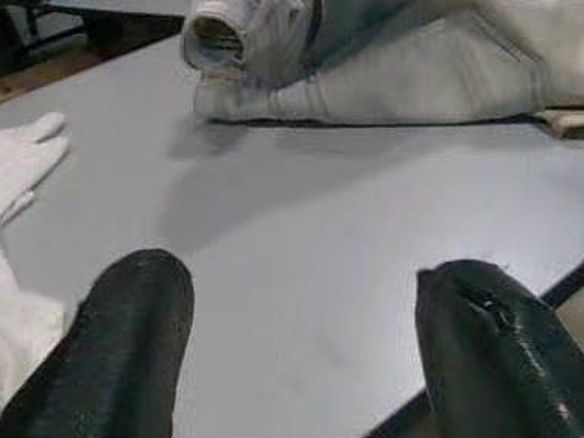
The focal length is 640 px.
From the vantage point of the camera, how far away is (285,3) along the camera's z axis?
474mm

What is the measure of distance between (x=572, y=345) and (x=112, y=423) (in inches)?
2.02

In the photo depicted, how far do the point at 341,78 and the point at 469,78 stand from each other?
102 mm

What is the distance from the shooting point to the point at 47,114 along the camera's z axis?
28.56 inches

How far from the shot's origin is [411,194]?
416 mm

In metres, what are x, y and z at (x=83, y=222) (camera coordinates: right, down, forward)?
(-0.160, 0.003, 0.471)

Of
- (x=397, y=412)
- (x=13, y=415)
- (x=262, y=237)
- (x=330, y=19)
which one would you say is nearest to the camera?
(x=13, y=415)

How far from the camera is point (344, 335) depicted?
31.3cm

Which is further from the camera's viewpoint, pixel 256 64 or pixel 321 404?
pixel 256 64

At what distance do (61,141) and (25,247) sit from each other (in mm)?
185

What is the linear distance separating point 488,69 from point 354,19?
0.136m

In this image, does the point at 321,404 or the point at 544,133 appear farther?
the point at 544,133

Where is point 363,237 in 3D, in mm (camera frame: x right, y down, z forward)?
(42, 12, 385)

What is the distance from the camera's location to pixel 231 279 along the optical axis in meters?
0.372

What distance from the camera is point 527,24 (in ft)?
1.481

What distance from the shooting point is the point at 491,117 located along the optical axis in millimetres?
473

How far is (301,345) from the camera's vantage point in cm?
31.2

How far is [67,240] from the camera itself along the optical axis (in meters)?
0.448

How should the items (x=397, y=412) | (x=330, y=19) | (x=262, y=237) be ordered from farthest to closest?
1. (x=330, y=19)
2. (x=262, y=237)
3. (x=397, y=412)

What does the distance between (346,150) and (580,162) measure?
6.39 inches

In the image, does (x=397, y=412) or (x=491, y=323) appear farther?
(x=397, y=412)

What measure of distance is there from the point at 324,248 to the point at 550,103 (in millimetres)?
198

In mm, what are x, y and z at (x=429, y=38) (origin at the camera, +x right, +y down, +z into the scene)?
(106, -140, 501)
